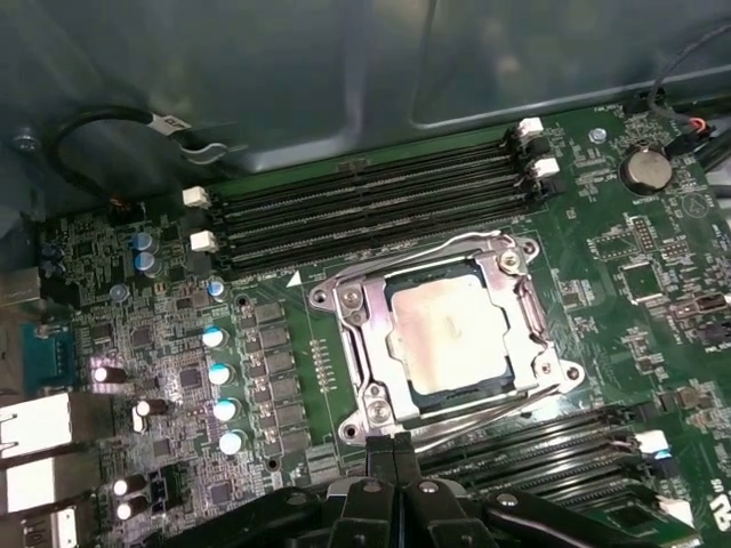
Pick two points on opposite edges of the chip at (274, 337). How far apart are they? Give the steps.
Real size: about 1.1 cm
Opposite edges: (260, 340), (288, 335)
Size in pixels = sqrt((288 - 260)^2 + (340 - 335)^2) = 28 px
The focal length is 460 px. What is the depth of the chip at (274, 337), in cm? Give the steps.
Depth = focal length * real size / size in pixels = 460 * 1.1 / 28 = 18.1 cm
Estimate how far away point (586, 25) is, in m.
0.17
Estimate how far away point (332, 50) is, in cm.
15.1
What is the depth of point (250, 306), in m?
0.19
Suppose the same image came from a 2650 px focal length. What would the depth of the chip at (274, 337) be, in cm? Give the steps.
Depth = focal length * real size / size in pixels = 2650 * 1.1 / 28 = 104.1 cm
